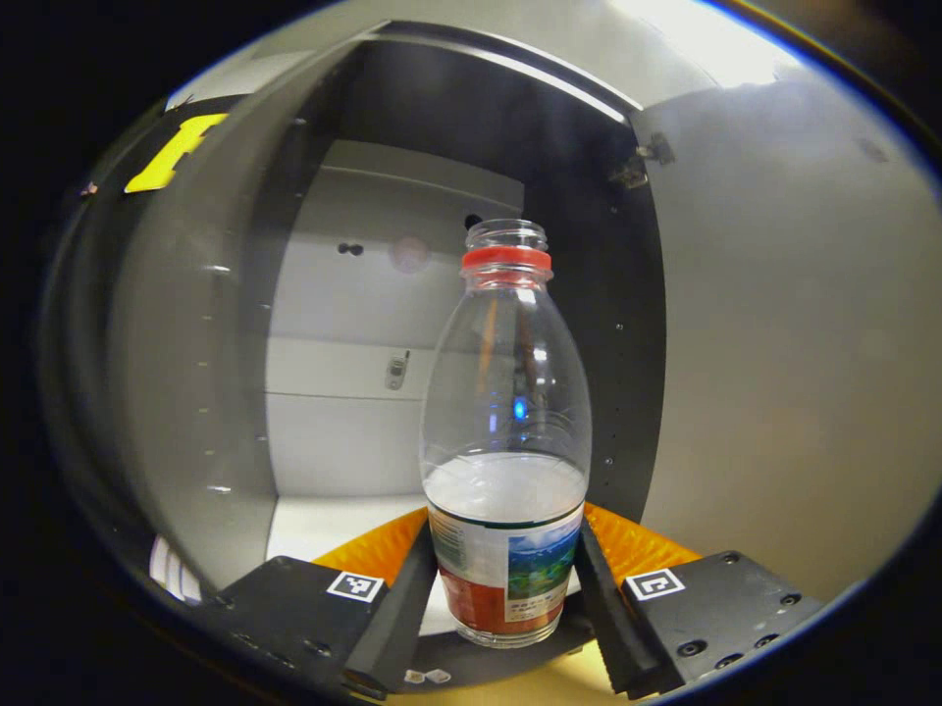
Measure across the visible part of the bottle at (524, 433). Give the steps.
True span ≈ 5.7 cm
Opposite edges: (421, 433), (591, 433)
Span in the image = 591 − 421 = 170 px
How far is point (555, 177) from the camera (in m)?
0.41
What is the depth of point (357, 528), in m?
0.29
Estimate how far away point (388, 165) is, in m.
0.38
